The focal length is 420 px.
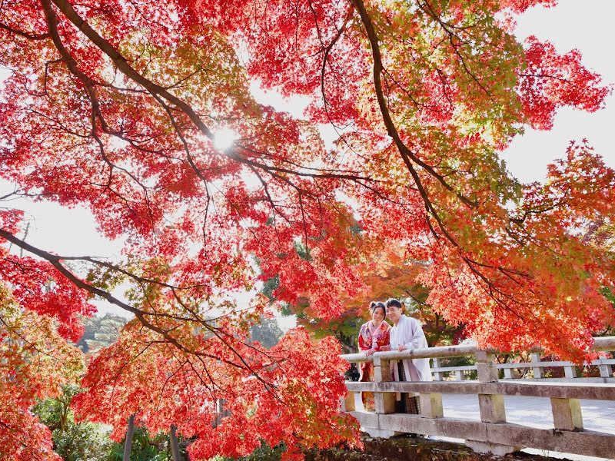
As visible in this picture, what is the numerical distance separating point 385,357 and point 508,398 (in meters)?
5.66

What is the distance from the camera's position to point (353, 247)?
596 centimetres

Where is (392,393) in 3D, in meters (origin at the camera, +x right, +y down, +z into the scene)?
(1.31, 2.52, 6.49)

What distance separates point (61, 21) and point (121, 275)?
3.72 m

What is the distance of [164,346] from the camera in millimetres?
4992

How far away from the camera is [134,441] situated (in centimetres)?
1088

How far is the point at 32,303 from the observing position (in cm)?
606

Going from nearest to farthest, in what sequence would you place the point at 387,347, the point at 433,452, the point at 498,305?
1. the point at 498,305
2. the point at 433,452
3. the point at 387,347

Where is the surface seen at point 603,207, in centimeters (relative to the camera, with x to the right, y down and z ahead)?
(250, -20, 354)

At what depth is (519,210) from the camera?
3756 millimetres

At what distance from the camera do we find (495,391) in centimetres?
474

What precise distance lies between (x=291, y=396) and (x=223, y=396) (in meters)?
0.98

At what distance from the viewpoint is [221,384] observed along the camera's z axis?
537cm

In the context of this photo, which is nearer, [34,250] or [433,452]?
[34,250]

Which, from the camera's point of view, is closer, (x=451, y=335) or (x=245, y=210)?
(x=245, y=210)

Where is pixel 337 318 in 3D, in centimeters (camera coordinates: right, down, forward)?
(122, 351, 1680)

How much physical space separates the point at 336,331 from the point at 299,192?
1277 cm

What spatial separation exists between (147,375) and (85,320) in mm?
53011

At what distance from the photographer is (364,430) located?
263 inches

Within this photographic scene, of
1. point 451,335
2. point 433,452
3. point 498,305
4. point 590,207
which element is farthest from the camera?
point 451,335

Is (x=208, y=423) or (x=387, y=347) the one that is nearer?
(x=208, y=423)

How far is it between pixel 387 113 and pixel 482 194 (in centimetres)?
120

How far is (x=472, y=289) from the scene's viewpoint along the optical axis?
4512 millimetres
